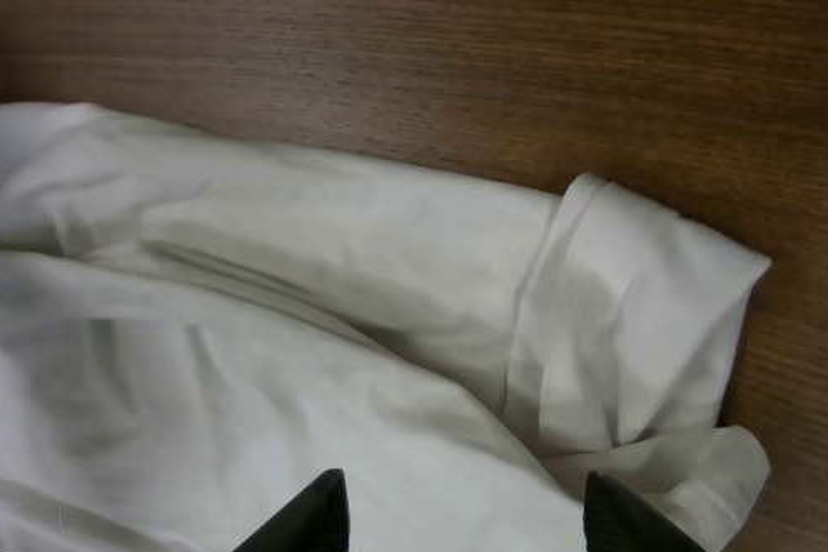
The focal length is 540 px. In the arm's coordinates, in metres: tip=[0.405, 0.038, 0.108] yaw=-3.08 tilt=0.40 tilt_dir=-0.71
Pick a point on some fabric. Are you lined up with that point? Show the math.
Fabric: at (256, 314)
Going straight down, the gripper lands at: (568, 346)
Gap right in the picture ≈ -0.145 m
Gap up in the picture ≈ 0.003 m
Picture right, in the arm's axes = (cos(yaw), sin(yaw)) = (cos(-3.08), sin(-3.08)) = (-0.998, -0.062)
Picture up, in the arm's axes = (-sin(yaw), cos(yaw)) = (0.062, -0.998)
Move = gap right · picture right + gap up · picture up = -0.145 · (-0.998, -0.062) + 0.003 · (0.062, -0.998) = (0.145, 0.006) m
Target = tip + move = (0.405, 0.038) + (0.145, 0.006) = (0.550, 0.044) m
Length of the move = √(0.145² + 0.006²) = 0.145 m
Lined up (within 0.02 m)? 0.145 ≥ 0.02, so no
